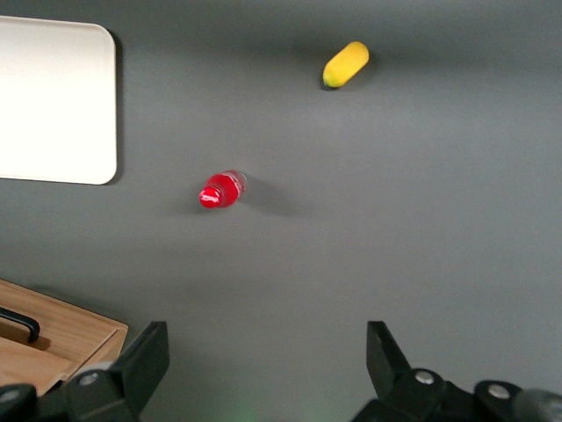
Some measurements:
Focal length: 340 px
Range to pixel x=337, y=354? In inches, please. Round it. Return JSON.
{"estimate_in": 27}
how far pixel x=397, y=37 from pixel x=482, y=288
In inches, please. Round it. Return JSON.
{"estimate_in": 20}
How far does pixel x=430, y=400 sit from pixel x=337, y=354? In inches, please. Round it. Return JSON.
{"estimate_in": 25}
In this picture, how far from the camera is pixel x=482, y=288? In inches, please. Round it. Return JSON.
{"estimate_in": 26}
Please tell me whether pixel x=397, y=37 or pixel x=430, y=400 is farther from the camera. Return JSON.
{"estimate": "pixel x=397, y=37"}
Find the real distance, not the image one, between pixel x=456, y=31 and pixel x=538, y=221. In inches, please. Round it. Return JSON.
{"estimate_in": 15}
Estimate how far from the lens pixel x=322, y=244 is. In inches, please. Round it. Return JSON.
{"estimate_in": 25}
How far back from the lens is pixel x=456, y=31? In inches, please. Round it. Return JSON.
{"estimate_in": 23}
